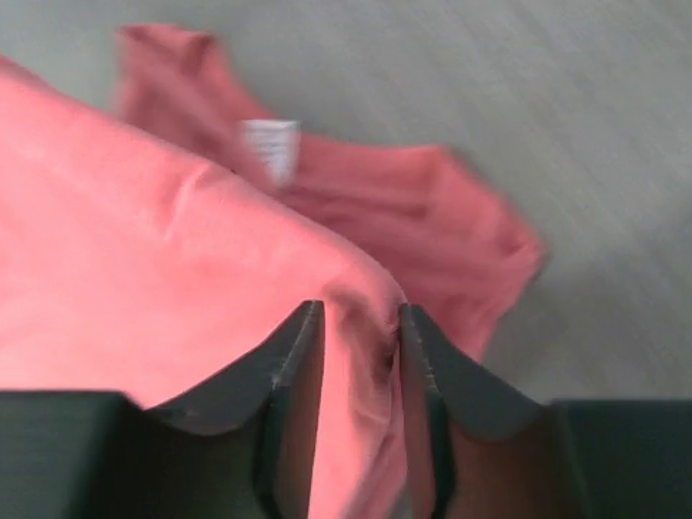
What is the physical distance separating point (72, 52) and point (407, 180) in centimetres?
24.5

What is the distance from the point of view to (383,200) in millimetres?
231

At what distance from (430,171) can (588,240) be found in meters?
0.069

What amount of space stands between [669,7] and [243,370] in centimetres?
21.7

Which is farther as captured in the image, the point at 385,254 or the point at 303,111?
the point at 303,111

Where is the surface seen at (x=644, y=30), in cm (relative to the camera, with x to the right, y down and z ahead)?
(11.8, -9.0, 21.2)

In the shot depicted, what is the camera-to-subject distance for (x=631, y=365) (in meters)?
0.209

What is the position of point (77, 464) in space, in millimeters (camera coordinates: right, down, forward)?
(-16, 12, 34)

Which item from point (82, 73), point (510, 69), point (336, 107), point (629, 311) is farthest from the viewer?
point (82, 73)

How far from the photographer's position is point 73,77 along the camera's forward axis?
34.3 centimetres

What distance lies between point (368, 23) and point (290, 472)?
226 millimetres

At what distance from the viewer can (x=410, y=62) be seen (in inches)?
9.93

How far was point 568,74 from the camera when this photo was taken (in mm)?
223

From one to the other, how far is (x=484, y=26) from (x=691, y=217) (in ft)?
0.381

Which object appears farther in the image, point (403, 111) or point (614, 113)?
point (403, 111)

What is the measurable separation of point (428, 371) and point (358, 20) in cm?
21.6

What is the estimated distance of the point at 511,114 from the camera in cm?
23.2

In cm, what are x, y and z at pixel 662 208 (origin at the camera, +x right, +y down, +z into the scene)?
(12.1, -1.9, 20.7)

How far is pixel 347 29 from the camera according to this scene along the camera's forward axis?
10.50 inches

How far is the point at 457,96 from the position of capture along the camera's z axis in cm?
24.2

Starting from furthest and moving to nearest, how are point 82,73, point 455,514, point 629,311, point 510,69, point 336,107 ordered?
point 82,73, point 336,107, point 510,69, point 629,311, point 455,514

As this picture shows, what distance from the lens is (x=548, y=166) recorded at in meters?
0.225
